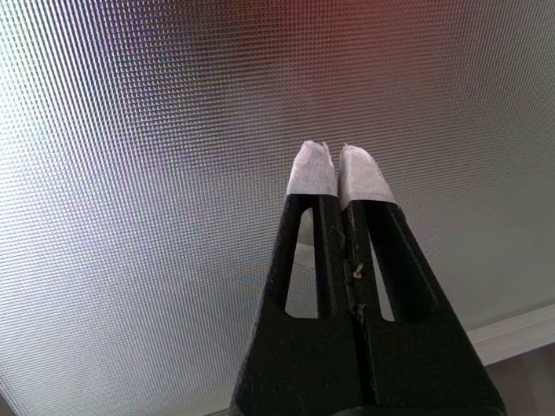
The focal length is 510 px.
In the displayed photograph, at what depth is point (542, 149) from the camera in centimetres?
30.9

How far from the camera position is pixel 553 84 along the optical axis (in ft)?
0.930

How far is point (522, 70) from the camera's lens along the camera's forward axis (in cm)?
27.4

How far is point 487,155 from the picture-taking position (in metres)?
0.301
